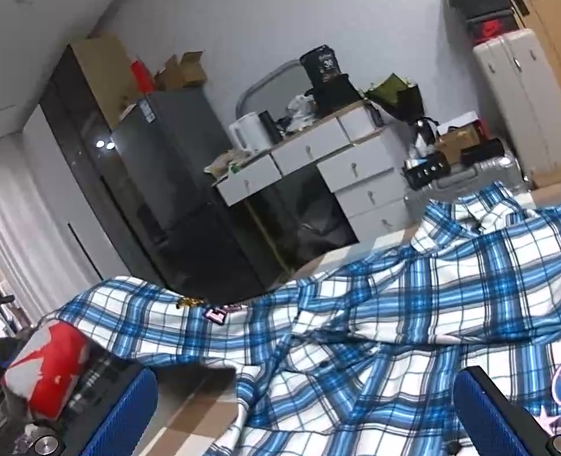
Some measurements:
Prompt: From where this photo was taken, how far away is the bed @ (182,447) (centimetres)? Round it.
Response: Estimated at 36 centimetres.

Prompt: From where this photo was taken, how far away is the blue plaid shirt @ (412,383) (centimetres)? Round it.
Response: Estimated at 27 centimetres.

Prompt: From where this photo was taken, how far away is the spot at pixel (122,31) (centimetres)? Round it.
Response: Estimated at 227 centimetres.

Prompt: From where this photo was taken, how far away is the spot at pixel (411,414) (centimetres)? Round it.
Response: Estimated at 24 centimetres.

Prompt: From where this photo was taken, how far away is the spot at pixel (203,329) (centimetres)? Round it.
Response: Estimated at 48 centimetres.

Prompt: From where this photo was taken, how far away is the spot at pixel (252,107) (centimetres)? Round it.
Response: Estimated at 204 centimetres.

